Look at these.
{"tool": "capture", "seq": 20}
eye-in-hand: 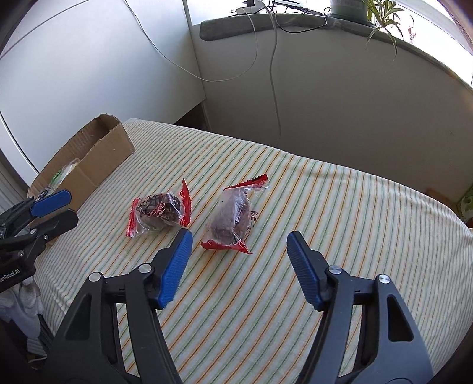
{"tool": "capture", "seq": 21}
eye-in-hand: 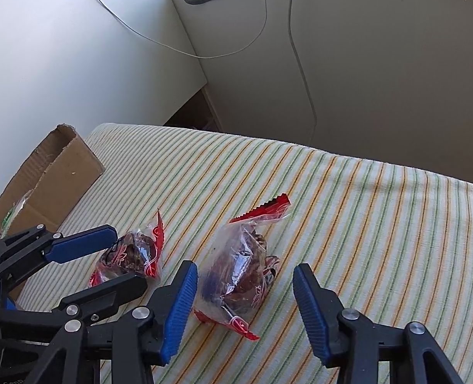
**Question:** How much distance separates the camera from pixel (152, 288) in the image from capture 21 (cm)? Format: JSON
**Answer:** {"result_cm": 15.0}

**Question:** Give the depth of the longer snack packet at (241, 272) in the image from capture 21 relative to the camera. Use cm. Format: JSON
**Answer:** {"result_cm": 10.5}

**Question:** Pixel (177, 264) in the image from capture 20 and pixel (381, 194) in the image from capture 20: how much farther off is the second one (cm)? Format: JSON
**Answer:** {"result_cm": 7.8}

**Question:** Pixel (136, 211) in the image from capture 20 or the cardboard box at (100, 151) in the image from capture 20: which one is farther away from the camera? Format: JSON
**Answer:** {"result": "cardboard box at (100, 151) in the image from capture 20"}

